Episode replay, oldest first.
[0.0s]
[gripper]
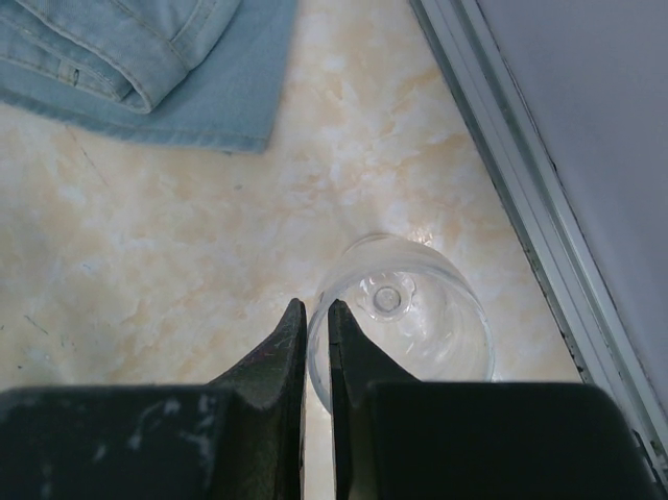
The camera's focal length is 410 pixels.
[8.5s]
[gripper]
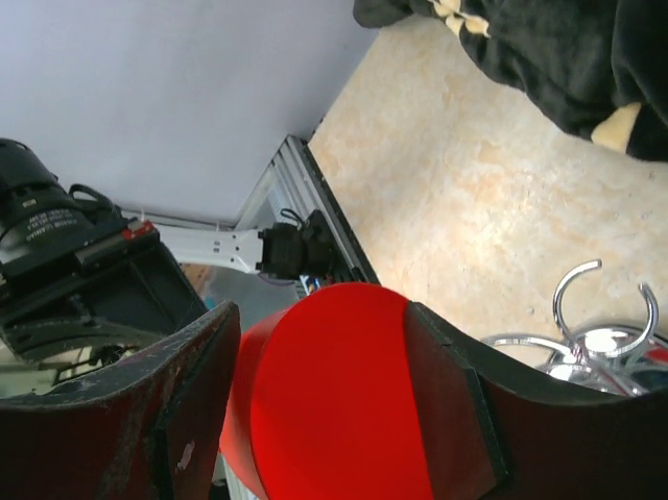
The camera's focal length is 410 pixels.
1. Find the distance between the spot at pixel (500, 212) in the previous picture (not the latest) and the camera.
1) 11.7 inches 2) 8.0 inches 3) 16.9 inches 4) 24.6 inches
1
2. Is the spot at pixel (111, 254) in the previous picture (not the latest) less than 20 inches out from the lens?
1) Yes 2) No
1
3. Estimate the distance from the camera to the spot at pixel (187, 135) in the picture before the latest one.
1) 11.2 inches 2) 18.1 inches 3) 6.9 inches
1
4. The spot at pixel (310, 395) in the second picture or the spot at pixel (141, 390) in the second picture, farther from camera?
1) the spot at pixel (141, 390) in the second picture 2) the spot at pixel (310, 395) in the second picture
2
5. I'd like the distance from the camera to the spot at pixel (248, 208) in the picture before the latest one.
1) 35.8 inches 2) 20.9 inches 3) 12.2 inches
3
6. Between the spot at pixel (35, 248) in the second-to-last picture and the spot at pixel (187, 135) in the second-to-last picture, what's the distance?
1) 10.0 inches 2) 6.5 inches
2
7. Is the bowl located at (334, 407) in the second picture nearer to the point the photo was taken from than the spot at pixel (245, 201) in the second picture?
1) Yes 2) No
1
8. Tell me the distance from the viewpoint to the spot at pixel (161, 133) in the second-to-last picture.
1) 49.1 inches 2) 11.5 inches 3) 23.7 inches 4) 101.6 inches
2
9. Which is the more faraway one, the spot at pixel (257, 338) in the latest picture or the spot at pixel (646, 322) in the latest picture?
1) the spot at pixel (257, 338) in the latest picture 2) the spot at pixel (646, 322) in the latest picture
2
